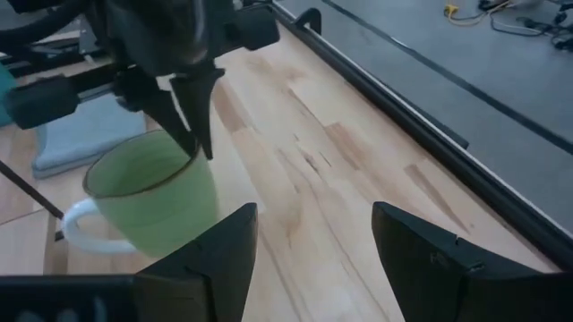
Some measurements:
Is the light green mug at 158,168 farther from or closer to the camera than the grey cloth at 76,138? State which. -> Closer.
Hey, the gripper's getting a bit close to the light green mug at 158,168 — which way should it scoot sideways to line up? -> Left.
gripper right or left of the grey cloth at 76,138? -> Right.
